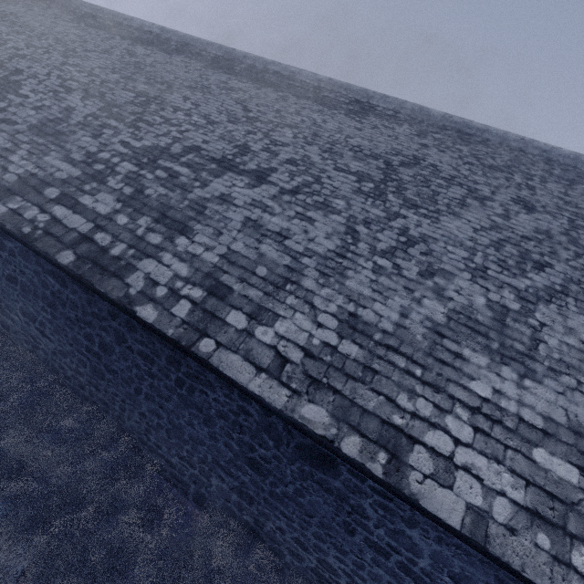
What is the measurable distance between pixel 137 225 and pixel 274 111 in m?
5.36

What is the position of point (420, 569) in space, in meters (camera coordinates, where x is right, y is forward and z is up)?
(1.69, 3.84, -3.65)

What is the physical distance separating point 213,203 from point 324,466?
204 inches

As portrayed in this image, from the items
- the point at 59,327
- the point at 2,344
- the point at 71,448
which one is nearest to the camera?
the point at 71,448

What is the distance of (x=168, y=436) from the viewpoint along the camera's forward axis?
5.16m

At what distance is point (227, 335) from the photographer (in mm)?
4551

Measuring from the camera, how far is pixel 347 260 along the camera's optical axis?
5.38 metres

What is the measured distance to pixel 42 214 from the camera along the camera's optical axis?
5.77 m

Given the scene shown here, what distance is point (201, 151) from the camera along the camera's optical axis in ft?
23.3

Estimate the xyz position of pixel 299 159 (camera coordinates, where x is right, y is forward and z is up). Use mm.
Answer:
(188, 7094, 3225)

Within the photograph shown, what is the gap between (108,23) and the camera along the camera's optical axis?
1151cm

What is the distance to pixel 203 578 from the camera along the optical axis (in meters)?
4.13

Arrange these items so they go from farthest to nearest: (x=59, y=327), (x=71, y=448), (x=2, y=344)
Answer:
(x=2, y=344) → (x=59, y=327) → (x=71, y=448)

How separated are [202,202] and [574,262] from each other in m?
7.34

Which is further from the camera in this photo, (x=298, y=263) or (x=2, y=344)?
(x=2, y=344)

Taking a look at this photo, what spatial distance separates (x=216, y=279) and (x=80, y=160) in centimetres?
484

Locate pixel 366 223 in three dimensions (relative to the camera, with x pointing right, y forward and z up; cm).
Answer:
(150, 591, 139)

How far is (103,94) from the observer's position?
8.56 meters

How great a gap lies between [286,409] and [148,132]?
7613 millimetres

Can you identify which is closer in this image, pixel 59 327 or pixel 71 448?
pixel 71 448

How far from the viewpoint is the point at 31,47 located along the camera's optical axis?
993 cm

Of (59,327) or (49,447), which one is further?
(59,327)

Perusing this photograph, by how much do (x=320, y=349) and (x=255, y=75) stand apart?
9738mm
